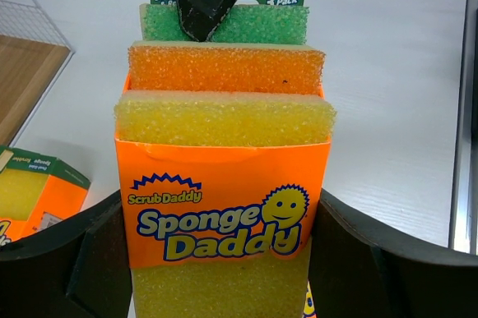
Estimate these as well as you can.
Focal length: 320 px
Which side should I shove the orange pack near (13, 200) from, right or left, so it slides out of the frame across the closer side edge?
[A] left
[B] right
B
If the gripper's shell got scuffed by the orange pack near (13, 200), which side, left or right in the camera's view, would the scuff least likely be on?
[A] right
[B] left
A
